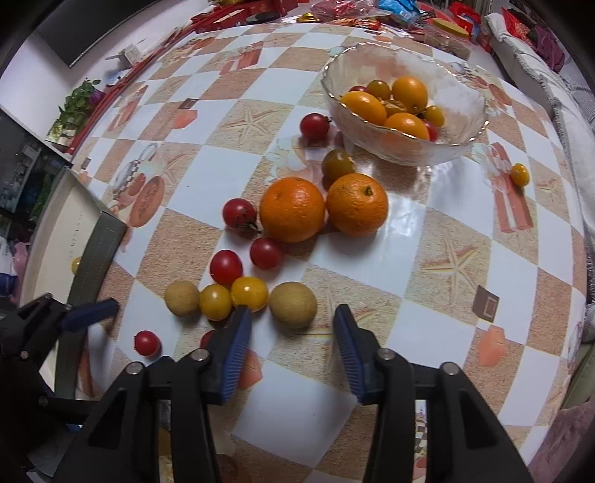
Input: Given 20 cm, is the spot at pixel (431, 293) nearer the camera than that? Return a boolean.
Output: true
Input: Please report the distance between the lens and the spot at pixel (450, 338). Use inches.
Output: 4.4
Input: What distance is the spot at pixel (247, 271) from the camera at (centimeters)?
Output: 14.6
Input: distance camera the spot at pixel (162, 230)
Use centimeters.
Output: 16.5
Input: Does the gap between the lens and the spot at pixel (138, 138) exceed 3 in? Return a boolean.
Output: true
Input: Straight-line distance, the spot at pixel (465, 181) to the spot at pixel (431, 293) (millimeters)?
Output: 97
